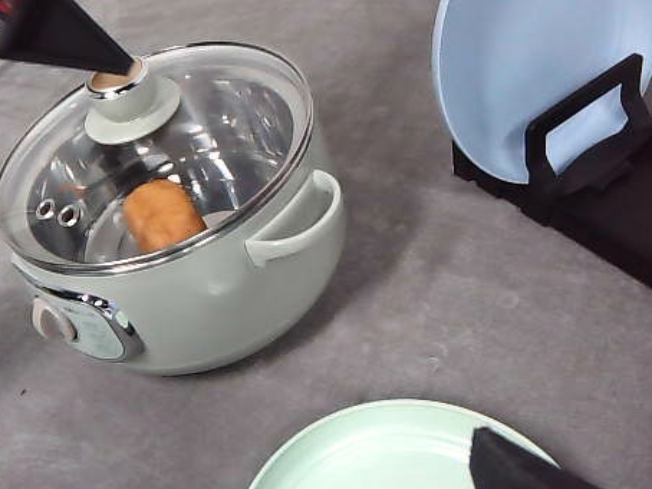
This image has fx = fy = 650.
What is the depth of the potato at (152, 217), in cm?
48.5
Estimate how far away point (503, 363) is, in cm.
42.8
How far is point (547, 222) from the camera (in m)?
0.484
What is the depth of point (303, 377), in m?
0.466
